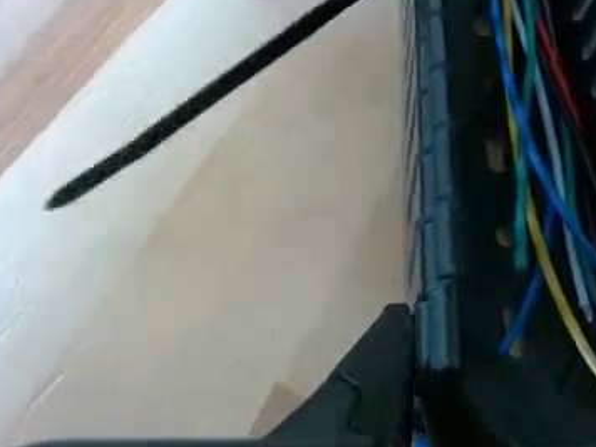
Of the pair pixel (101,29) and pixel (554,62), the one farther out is pixel (101,29).
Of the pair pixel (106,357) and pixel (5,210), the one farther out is pixel (5,210).
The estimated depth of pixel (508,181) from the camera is 142 millimetres.
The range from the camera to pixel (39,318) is 148 millimetres.
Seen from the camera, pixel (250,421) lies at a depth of 132 millimetres.
